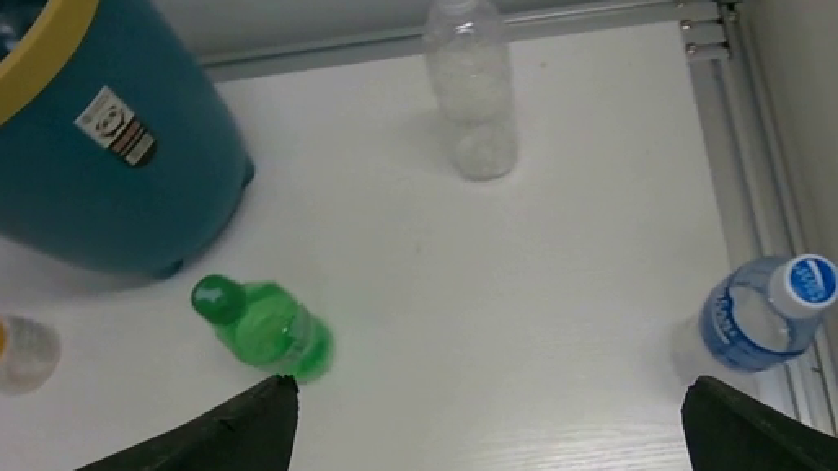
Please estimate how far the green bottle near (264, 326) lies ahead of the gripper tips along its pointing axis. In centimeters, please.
20.2cm
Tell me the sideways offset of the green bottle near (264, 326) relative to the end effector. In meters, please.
left: 0.163m
